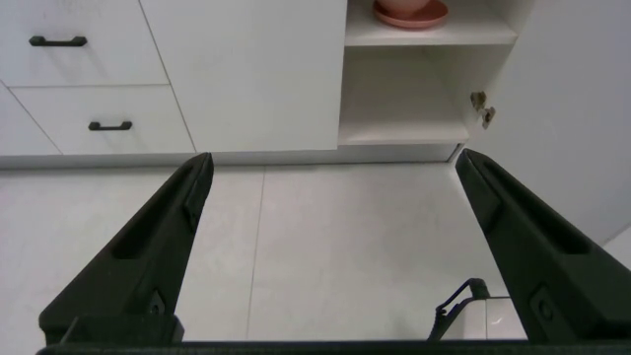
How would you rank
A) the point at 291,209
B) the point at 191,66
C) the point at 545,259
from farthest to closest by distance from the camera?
the point at 291,209
the point at 191,66
the point at 545,259

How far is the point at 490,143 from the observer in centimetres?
80.7

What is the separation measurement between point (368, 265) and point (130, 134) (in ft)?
2.25

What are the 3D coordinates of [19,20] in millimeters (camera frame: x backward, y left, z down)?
(-600, 563, -303)

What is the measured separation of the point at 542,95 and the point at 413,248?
0.44 metres

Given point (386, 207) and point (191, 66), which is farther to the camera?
point (386, 207)

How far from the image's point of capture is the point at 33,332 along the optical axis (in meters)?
0.66

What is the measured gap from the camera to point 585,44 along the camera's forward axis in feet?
1.80

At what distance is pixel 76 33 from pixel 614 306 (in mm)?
830

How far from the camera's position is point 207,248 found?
80.2 cm

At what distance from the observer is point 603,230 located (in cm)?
55.9

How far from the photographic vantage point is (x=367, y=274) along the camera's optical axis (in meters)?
0.76

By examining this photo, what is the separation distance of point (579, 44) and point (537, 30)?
3.91 inches

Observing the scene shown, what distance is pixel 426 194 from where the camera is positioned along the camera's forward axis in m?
0.92

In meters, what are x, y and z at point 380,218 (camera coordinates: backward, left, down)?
(-0.864, -0.173, 0.102)

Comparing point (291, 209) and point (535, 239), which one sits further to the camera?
point (291, 209)

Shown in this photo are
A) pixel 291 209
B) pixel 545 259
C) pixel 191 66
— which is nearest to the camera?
pixel 545 259

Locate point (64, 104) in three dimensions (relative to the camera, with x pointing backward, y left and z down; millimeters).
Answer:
(-738, 587, -178)

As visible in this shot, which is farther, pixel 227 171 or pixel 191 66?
pixel 227 171

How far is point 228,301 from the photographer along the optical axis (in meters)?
0.72

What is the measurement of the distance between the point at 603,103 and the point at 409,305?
0.53m

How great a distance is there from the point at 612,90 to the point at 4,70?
1.16 metres

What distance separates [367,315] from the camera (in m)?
0.70
